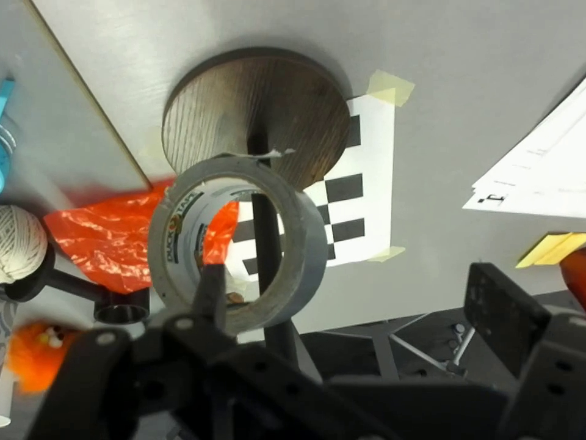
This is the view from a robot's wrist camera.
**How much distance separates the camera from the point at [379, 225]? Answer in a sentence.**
The photo places the point at [379, 225] at a depth of 55.9 centimeters.

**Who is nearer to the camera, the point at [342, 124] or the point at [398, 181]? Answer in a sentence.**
Between the point at [342, 124] and the point at [398, 181], the one more in the foreground is the point at [342, 124].

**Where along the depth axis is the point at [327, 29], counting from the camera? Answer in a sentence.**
The estimated depth of the point at [327, 29] from the camera is 34.5 centimeters.

